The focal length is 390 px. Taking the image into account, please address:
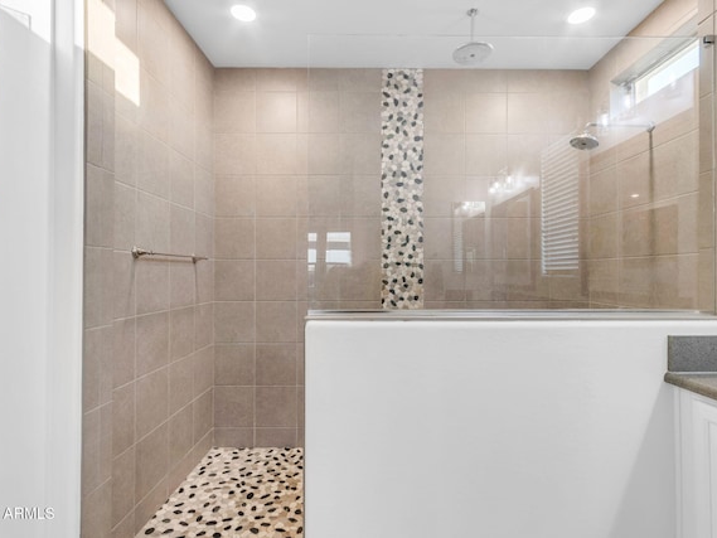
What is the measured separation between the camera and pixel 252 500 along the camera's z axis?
214cm

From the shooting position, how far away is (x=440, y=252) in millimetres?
1507

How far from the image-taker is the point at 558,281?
59.0 inches

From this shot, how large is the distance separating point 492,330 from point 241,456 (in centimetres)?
213

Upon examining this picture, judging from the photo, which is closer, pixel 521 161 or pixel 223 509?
pixel 521 161

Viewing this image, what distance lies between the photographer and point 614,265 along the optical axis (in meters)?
1.51

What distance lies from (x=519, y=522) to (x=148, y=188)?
85.6 inches

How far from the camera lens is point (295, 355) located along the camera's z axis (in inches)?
111

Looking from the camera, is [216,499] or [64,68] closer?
[64,68]

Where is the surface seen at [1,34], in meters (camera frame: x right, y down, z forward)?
(-1.12, -0.74, 1.25)

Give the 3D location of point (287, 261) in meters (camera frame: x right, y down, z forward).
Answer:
(-0.51, -0.06, 2.81)

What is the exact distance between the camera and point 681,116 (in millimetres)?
1507

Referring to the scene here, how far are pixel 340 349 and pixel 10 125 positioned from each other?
1292 mm

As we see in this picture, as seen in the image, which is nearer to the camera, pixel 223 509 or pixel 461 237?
pixel 461 237

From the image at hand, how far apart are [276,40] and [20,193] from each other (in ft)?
5.75

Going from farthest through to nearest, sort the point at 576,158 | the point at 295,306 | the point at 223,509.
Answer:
the point at 295,306, the point at 223,509, the point at 576,158

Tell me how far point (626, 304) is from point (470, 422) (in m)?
0.77

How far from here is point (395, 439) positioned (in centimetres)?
132

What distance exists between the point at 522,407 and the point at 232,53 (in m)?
2.71

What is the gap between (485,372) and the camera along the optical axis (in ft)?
4.35

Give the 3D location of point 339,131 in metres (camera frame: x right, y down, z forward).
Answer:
(-0.07, -0.55, 1.55)

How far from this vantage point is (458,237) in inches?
59.4

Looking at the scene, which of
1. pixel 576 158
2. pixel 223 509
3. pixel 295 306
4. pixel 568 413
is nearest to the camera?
pixel 568 413
